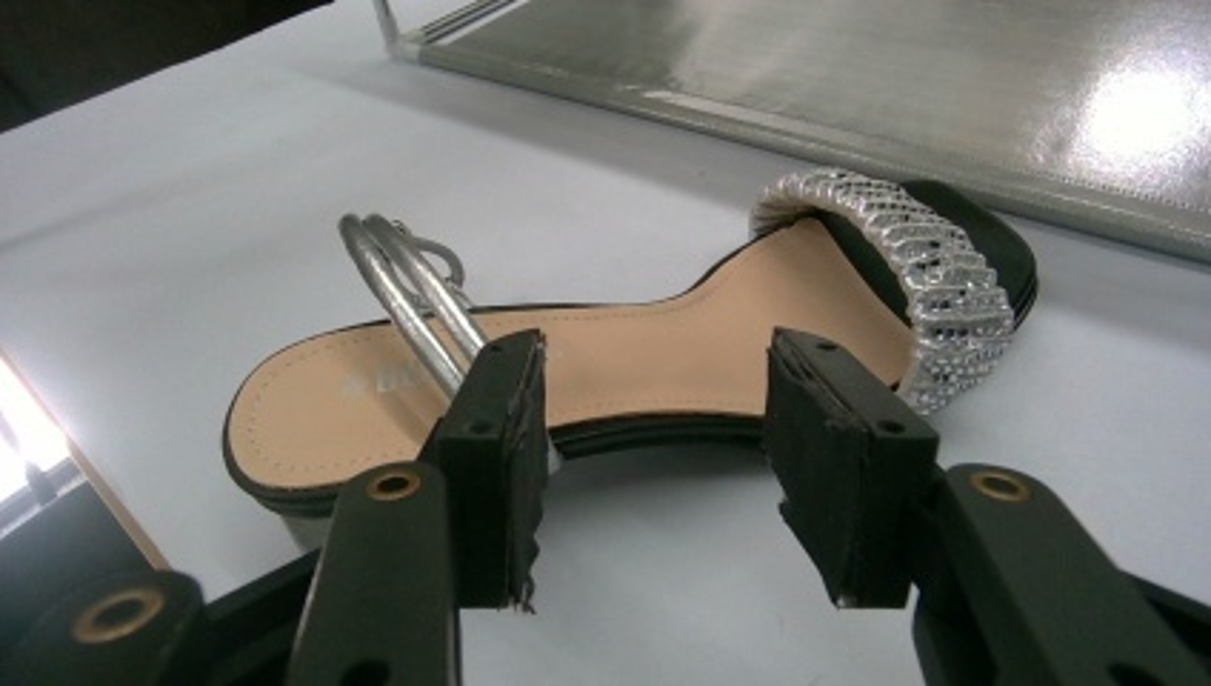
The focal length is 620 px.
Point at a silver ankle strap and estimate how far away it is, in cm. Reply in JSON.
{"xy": [961, 315], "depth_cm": 15.2}
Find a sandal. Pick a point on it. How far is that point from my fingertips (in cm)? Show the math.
Where the fingertips would meet: at (653, 378), depth ≈ 11.2 cm
Sandal: at (906, 261), depth ≈ 15.7 cm
Forward = object depth - fingertip depth = 15.7 - 11.2 = 4.5 cm
Right of the fingertips ≈ 6.8 cm
Down from the fingertips ≈ -2.7 cm
Distance = sqrt(forward^2 + right^2 + down^2) = sqrt(4.5^2 + 6.8^2 + (-2.7)^2) = 8.6 cm
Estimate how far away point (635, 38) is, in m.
0.392
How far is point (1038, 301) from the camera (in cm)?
20.9
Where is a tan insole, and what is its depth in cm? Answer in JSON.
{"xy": [338, 407], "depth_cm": 14.5}
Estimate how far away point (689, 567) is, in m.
0.162
